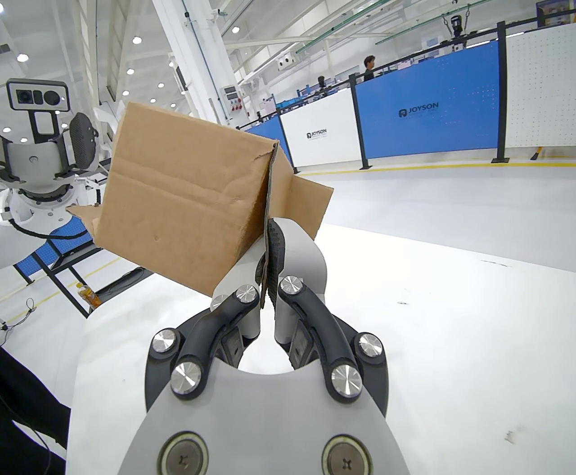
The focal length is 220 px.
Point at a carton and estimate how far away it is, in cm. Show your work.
Location: (195, 190)
Opposite edges: (167, 277), (232, 129)
Span in the image = sqrt((232 - 167)**2 + (277 - 129)**2) = 162 px
True span ~ 8.5 cm
Distance = focal length * true span / span in the image = 220 * 8.5 / 162 = 11.5 cm
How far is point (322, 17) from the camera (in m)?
4.189
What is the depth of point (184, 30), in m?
2.899
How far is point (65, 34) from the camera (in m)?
3.335
